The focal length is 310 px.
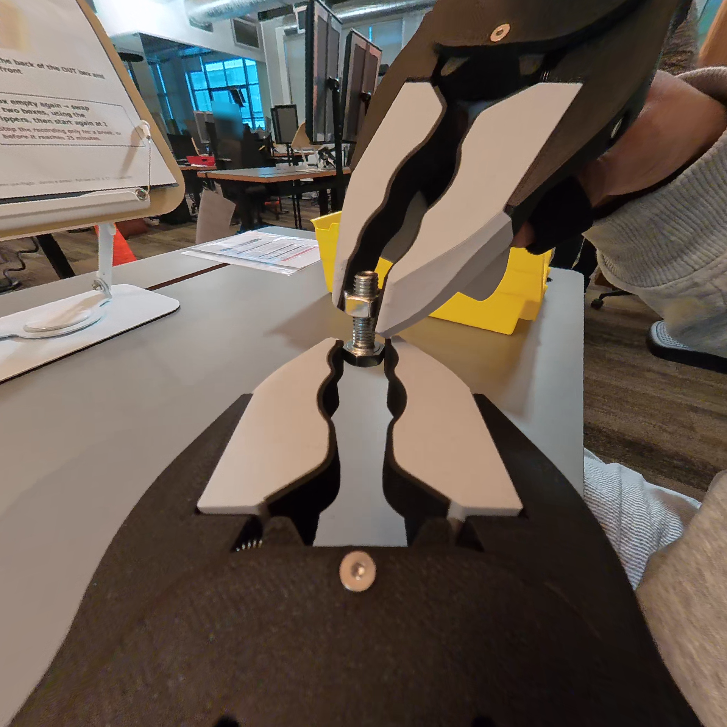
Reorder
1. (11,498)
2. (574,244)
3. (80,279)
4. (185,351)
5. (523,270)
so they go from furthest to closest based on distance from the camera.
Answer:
1. (574,244)
2. (80,279)
3. (185,351)
4. (523,270)
5. (11,498)

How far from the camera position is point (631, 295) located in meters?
2.263

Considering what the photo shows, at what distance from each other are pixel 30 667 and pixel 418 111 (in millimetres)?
282

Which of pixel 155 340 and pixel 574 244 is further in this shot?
pixel 574 244

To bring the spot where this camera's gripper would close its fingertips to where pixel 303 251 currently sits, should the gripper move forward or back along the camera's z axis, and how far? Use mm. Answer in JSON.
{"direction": "forward", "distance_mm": 507}

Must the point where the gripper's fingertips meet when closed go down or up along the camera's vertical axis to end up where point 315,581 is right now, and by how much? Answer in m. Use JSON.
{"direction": "down", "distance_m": 0.044}

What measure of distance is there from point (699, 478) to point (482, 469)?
151.0cm

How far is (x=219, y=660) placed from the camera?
4.1 cm

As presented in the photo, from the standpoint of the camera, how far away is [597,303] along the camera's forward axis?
2049 millimetres

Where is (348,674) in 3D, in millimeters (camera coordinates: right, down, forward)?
(-2, 41, 40)

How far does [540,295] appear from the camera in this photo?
32.1 centimetres

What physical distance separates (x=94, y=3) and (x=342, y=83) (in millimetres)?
7179

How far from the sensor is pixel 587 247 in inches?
74.16

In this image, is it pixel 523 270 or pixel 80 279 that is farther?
pixel 80 279

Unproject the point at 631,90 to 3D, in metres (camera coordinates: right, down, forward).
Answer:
(0.071, -0.072, 0.080)

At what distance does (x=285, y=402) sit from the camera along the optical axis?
0.092 metres

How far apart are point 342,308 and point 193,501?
8.6 centimetres

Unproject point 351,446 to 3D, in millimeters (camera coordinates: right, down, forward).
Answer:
(-9, 63, 232)

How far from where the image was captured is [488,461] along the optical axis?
7.3cm

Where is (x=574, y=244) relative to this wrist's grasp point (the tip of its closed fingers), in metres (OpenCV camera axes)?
(1.269, -0.707, 1.690)

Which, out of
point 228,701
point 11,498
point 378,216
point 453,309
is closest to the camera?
point 228,701

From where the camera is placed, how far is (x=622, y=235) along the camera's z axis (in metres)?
0.178

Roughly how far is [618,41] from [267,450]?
0.480ft

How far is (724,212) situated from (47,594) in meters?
0.389

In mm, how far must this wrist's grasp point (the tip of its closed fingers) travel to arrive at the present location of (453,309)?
267

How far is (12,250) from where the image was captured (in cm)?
306.3
